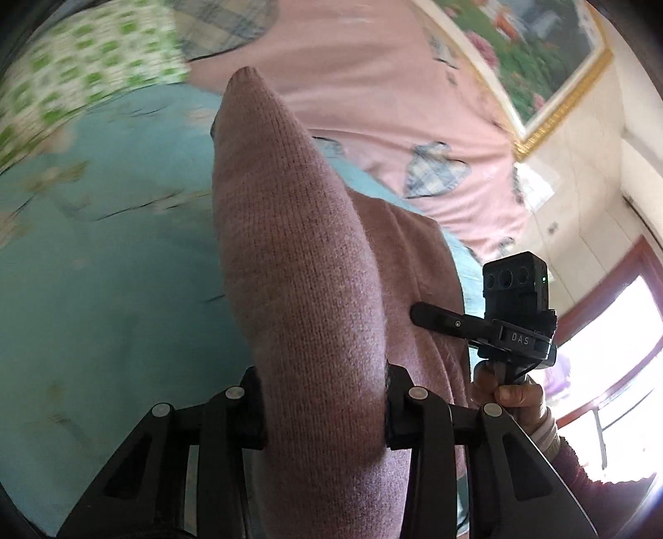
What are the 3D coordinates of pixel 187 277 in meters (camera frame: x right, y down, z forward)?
(-0.122, -0.001, 0.202)

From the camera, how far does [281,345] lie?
0.08 m

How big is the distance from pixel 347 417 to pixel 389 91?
56.3 cm

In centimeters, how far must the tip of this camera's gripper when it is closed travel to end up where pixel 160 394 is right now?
12.7

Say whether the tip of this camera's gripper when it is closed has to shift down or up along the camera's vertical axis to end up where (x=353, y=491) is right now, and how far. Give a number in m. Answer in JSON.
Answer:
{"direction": "down", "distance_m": 0.036}

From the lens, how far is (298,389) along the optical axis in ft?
0.24

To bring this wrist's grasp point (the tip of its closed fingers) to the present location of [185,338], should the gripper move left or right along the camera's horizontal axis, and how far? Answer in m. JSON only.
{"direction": "left", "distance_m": 0.110}

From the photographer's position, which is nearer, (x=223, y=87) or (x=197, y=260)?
(x=197, y=260)

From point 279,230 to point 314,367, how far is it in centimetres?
4.6

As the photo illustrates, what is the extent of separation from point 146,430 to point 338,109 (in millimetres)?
494

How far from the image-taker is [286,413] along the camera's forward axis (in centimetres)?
7.3

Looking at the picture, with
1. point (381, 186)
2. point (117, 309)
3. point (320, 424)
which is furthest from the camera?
point (381, 186)

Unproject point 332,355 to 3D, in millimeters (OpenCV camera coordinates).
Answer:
(2, 24, 76)

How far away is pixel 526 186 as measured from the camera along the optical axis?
1.01 meters

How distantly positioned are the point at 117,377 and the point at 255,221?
15.5 cm

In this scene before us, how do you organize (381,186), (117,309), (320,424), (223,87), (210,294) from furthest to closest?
1. (381,186)
2. (223,87)
3. (210,294)
4. (117,309)
5. (320,424)

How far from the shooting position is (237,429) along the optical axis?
7.0 cm

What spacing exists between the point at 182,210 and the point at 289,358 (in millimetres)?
223

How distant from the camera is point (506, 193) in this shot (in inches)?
30.87

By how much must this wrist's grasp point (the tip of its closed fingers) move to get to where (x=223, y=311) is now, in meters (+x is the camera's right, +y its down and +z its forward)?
(-0.087, -0.007, 0.075)

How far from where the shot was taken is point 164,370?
0.496 ft

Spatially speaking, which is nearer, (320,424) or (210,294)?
(320,424)

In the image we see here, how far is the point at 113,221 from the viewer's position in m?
0.18

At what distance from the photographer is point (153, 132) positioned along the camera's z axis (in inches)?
9.14

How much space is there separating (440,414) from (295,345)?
5.2 centimetres

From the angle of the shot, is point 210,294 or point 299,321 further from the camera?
point 210,294

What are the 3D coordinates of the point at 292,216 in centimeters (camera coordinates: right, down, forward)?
(-1.2, -2.1, 8.5)
